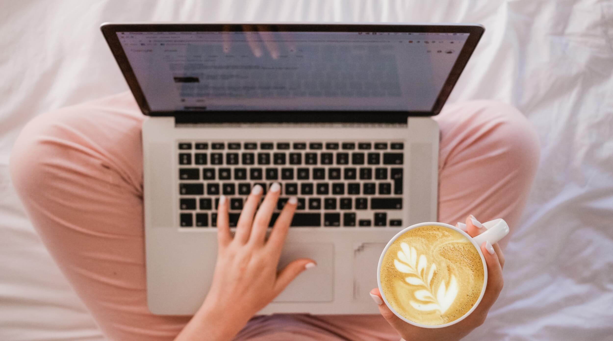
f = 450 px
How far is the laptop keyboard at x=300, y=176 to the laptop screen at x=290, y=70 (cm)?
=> 12.9 cm
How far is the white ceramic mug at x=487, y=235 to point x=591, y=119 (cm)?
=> 36.7 cm
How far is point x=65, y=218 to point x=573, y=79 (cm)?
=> 70.3 cm
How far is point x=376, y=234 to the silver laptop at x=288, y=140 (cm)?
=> 15.8 cm
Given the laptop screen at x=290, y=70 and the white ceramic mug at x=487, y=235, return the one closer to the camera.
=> The white ceramic mug
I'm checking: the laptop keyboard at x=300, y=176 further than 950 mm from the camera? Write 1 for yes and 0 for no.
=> 0
